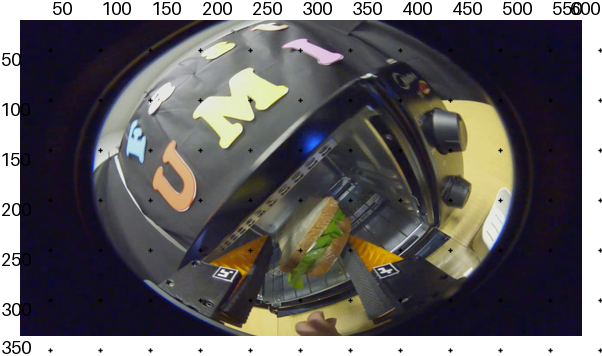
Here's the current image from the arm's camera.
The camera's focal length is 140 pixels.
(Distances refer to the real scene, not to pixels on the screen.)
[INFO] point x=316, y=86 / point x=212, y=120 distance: 43 cm
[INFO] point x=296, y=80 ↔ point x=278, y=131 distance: 25 cm
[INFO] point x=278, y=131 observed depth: 47 cm
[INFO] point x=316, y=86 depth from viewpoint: 42 cm
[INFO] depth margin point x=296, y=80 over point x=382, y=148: 33 cm
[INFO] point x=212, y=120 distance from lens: 43 cm
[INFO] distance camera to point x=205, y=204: 46 cm
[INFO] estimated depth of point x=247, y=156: 48 cm
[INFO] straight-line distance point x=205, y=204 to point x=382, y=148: 60 cm
